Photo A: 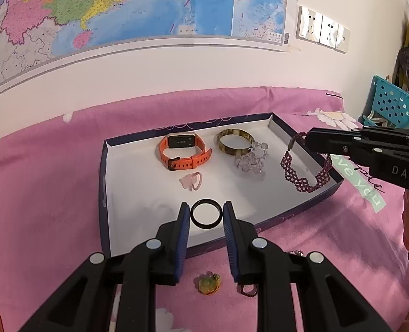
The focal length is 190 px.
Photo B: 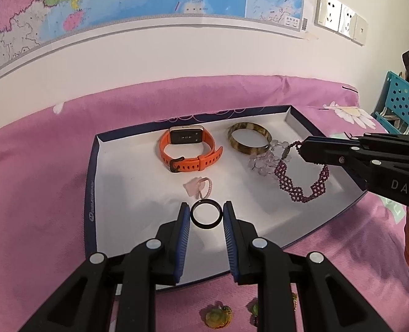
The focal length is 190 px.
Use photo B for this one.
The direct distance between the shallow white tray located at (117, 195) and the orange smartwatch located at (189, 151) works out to 101mm.
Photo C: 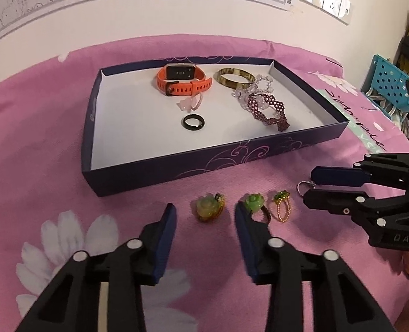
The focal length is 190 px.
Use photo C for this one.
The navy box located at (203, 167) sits 149mm from the camera.
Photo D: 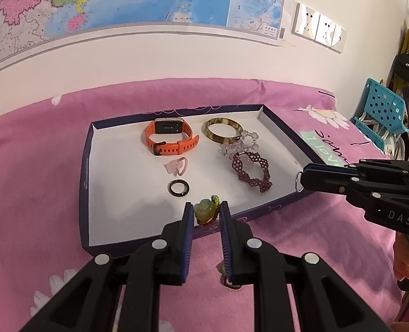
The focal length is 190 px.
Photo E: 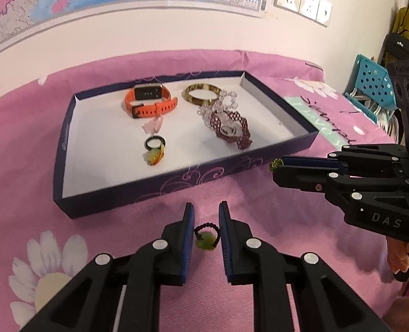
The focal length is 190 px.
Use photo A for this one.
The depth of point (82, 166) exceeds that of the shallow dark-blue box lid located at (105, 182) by 45mm.
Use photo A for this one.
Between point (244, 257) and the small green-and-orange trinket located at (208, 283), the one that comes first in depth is point (244, 257).
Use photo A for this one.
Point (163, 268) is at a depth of 69mm.
